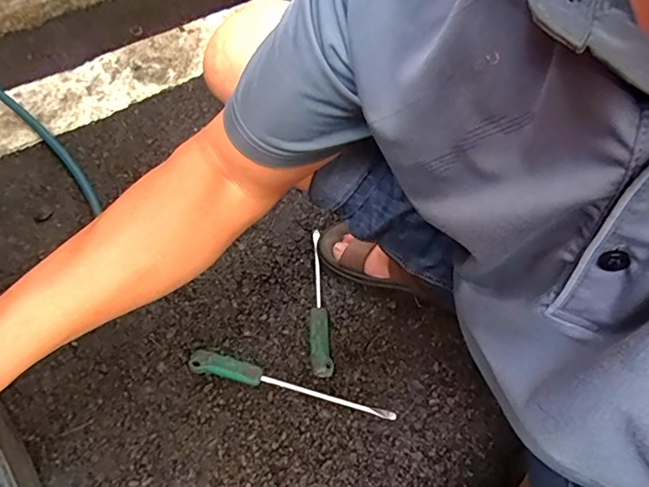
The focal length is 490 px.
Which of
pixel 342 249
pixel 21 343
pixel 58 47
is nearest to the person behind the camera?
pixel 21 343

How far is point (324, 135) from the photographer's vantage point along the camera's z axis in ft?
1.093

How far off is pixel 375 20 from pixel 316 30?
4.3 centimetres

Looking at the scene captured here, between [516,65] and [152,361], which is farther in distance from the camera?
[152,361]

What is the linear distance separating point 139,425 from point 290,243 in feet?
1.058

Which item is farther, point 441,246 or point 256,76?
point 441,246

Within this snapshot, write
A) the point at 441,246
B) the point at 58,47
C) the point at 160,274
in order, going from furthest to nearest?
the point at 58,47 > the point at 441,246 > the point at 160,274

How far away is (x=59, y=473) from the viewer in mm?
580

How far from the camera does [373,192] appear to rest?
0.431 meters

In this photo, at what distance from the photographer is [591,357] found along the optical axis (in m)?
0.221

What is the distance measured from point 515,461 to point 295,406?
27.9 centimetres

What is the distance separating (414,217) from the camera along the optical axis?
1.413 ft

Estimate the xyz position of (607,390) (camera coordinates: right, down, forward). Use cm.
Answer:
(11.1, 5.8, 19.3)

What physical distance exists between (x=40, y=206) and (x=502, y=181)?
2.479 feet

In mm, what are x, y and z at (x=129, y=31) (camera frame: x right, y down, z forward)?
(-393, -428, 993)

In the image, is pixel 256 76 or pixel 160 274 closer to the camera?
pixel 256 76

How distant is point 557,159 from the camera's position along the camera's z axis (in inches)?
7.65

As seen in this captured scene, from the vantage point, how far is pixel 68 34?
1.007 metres

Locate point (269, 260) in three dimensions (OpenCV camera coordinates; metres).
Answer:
(-0.082, 0.026, 0.742)

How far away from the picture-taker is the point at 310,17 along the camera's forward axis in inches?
11.19

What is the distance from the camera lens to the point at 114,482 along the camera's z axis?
578mm

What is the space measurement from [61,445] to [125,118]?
1.802ft

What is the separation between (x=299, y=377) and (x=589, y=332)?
466 millimetres
